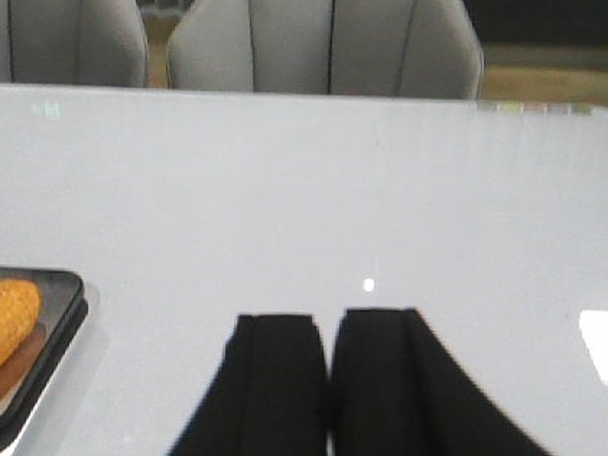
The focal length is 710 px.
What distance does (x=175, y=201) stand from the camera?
65.1 centimetres

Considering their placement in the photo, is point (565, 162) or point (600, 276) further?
point (565, 162)

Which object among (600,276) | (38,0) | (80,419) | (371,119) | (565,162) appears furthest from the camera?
(38,0)

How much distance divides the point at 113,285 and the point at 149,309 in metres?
0.04

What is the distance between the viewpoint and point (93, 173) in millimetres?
698

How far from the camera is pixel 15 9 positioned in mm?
1167

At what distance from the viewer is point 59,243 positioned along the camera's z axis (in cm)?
58.9

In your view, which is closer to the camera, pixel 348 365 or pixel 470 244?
pixel 348 365

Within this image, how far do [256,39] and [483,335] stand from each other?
2.536ft

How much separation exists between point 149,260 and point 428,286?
0.716 feet

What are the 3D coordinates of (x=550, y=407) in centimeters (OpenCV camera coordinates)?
(14.9, 10.8, 44.0)

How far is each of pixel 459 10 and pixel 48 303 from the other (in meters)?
0.80

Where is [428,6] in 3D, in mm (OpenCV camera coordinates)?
(189, -337, 1061)

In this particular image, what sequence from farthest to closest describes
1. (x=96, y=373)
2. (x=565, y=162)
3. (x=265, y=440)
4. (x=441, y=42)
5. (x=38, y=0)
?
1. (x=38, y=0)
2. (x=441, y=42)
3. (x=565, y=162)
4. (x=96, y=373)
5. (x=265, y=440)

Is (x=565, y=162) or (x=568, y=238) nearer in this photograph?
(x=568, y=238)

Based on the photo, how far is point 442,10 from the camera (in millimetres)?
1040

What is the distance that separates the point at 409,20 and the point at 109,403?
83.3cm

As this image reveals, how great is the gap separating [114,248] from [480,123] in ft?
1.48

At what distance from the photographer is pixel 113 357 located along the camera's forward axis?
1.537 ft

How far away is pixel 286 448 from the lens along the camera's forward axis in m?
0.08

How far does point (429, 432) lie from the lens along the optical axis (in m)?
0.08

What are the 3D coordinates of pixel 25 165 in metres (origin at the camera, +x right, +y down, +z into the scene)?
(-0.277, -0.063, 0.712)

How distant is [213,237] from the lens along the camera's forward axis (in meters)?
0.60
